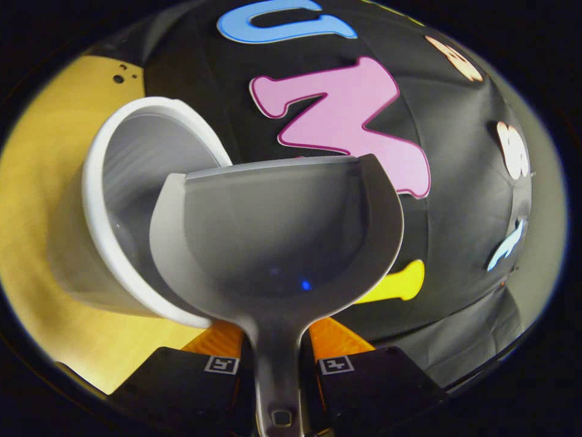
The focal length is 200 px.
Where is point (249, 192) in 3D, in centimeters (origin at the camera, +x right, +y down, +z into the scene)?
(-3.5, -2.6, 16.2)

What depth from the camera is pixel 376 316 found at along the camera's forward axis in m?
0.52

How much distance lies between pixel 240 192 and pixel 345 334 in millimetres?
145

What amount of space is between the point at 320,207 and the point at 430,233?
0.43 m

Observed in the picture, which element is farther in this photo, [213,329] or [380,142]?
[380,142]

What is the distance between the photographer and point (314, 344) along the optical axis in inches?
3.24

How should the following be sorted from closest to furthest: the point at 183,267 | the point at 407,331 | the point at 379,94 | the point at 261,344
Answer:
the point at 261,344, the point at 183,267, the point at 379,94, the point at 407,331

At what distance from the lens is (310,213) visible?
157mm

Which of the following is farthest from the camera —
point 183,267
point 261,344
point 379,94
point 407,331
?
point 407,331

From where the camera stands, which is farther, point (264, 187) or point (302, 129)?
point (302, 129)

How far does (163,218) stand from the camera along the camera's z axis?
0.14 meters

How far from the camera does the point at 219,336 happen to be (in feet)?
0.28

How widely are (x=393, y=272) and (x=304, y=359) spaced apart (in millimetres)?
498

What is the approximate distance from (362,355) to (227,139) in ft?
1.44

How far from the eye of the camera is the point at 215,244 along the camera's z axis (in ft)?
0.50

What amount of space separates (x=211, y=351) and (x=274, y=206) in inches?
5.04

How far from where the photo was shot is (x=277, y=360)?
0.241 ft

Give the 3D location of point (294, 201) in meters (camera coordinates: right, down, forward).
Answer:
(0.003, -0.016, 0.160)

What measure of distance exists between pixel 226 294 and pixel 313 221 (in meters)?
0.09

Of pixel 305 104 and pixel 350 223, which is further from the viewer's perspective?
pixel 305 104

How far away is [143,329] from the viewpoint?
201mm

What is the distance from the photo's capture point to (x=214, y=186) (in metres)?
0.16

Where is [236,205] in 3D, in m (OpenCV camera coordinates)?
(-0.046, -0.013, 0.159)
